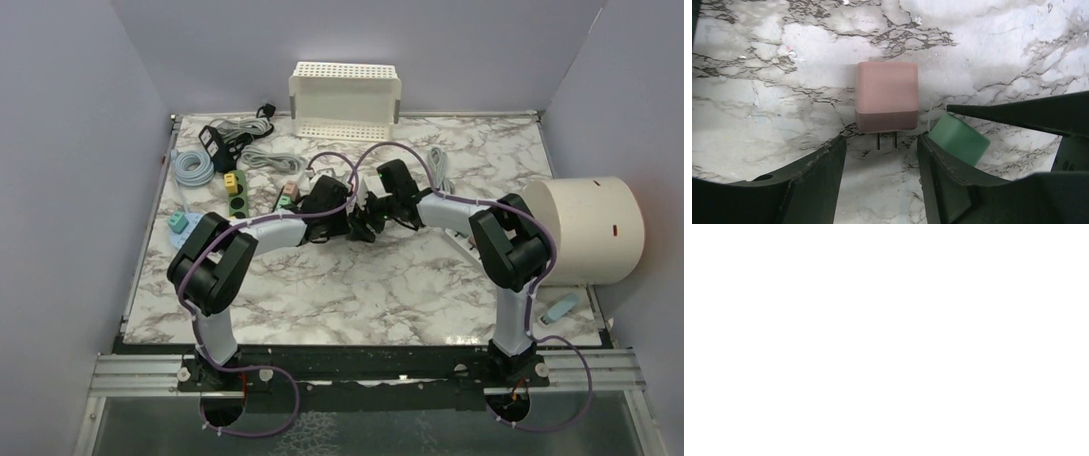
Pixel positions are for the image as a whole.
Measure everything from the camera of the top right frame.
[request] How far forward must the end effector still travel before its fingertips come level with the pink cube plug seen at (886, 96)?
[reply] 0.8 centimeters.
